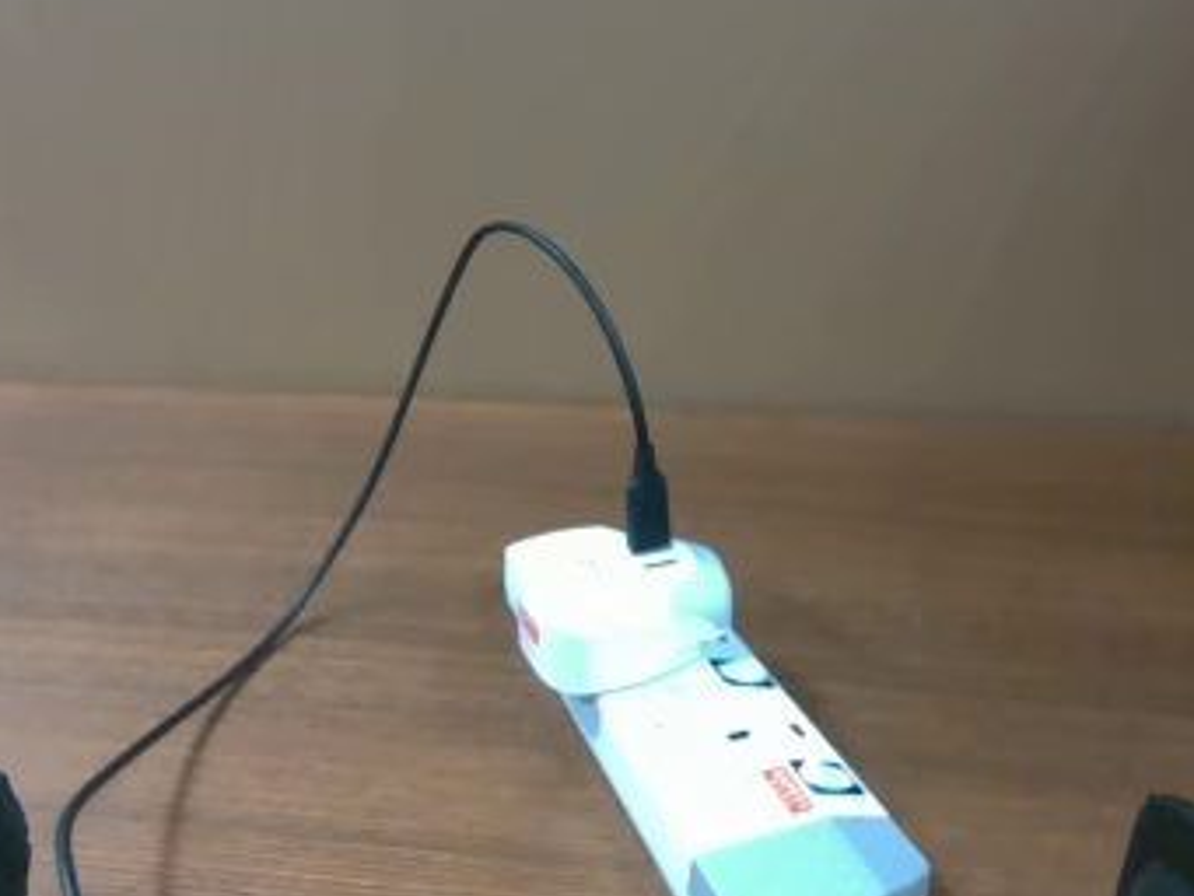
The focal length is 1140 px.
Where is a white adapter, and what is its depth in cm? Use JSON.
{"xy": [789, 866], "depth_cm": 30.5}
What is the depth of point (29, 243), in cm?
64.8
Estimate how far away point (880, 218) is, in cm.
59.5
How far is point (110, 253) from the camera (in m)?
0.647
